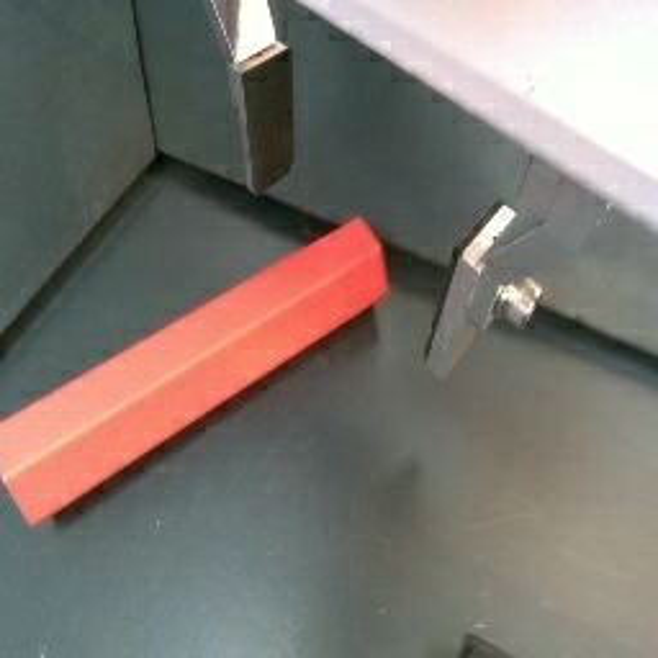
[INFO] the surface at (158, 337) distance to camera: 15 centimeters
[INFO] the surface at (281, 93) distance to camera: 15 centimeters
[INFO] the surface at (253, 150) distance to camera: 16 centimeters
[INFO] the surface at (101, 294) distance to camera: 20 centimeters
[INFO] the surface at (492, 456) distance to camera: 16 centimeters
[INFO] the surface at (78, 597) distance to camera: 14 centimeters
